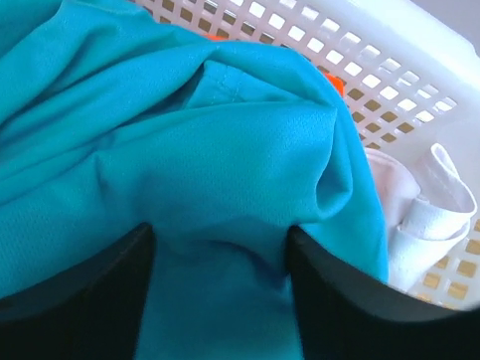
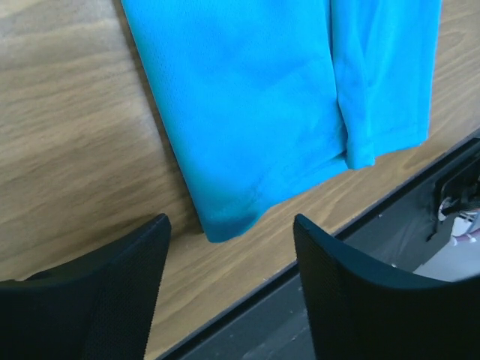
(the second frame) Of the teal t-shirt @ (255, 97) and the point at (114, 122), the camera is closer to the point at (114, 122).
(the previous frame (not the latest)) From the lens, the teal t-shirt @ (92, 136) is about 126 mm away.
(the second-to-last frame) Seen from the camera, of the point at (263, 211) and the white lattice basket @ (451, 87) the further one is the white lattice basket @ (451, 87).
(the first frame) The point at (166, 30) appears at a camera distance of 139 mm.
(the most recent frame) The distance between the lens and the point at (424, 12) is 202 mm.
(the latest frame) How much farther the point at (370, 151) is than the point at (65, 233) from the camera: 68 mm.
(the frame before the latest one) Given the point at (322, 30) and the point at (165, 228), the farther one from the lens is the point at (322, 30).
